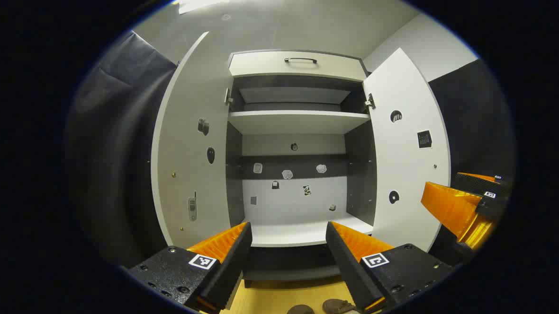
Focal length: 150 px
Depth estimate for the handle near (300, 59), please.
42.6 cm
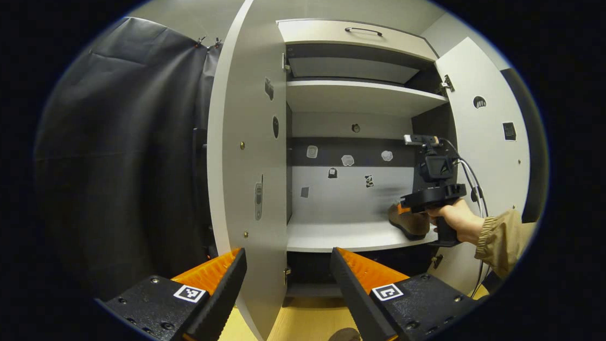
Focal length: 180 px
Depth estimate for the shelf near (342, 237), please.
42.1 cm
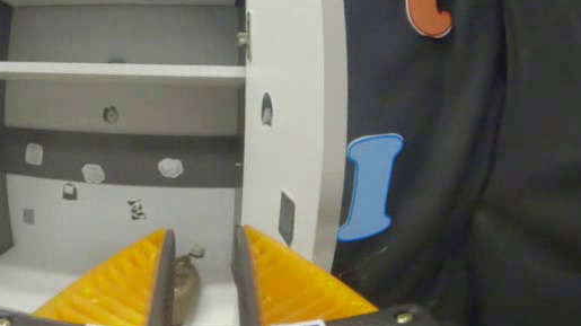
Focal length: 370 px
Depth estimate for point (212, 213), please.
75.0 cm
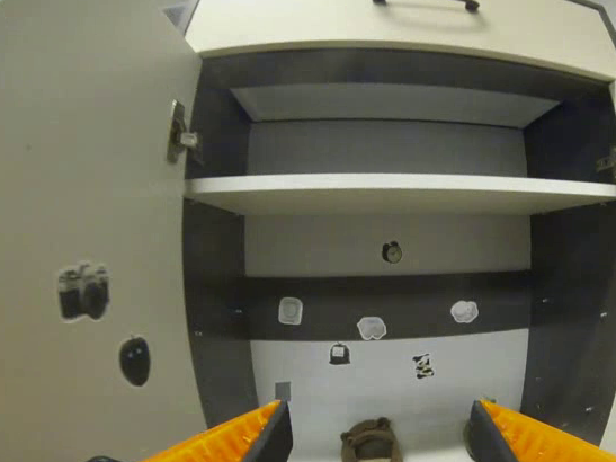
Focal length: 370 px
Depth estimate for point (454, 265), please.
54.3 cm
